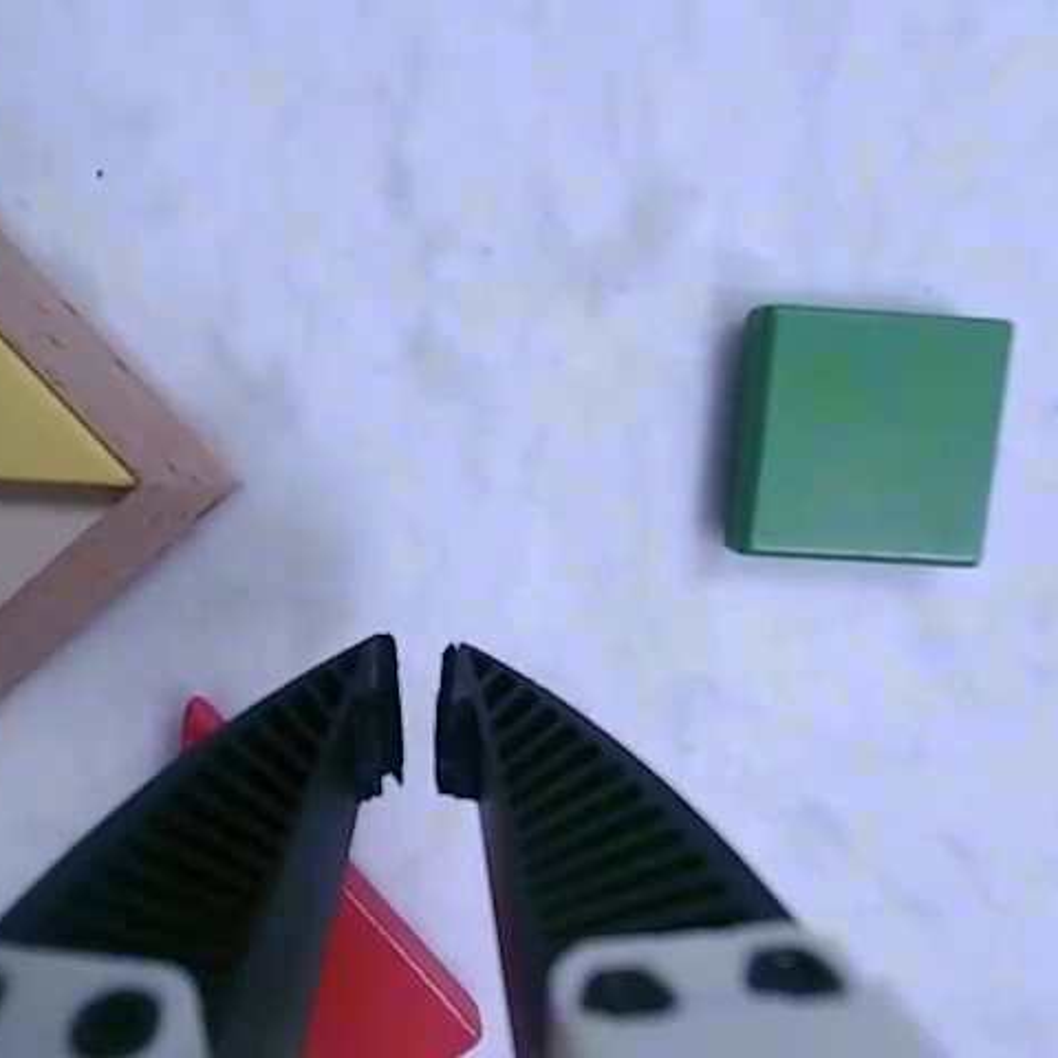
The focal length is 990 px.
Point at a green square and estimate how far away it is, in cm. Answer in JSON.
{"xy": [867, 433], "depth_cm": 13.8}
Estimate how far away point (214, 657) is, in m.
0.149
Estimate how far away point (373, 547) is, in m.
0.148
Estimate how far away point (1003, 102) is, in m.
0.142
